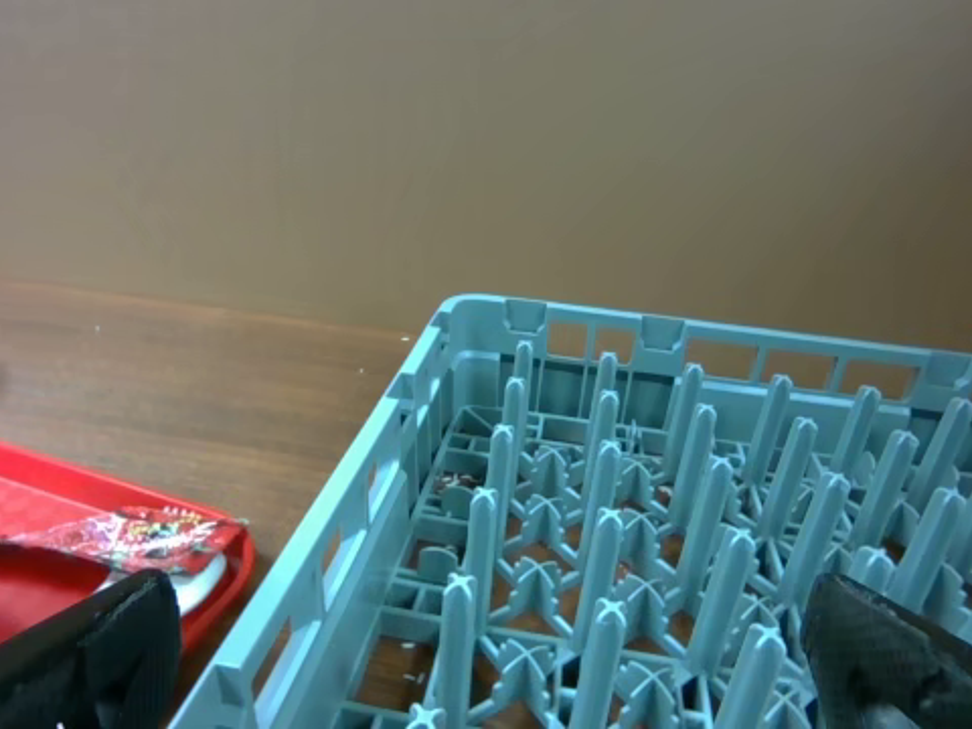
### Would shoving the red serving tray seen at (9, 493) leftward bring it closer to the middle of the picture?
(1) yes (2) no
2

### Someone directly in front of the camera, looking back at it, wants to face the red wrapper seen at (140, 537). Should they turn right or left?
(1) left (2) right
2

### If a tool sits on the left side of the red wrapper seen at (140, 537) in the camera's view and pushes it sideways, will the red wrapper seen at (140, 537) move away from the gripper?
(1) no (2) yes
1

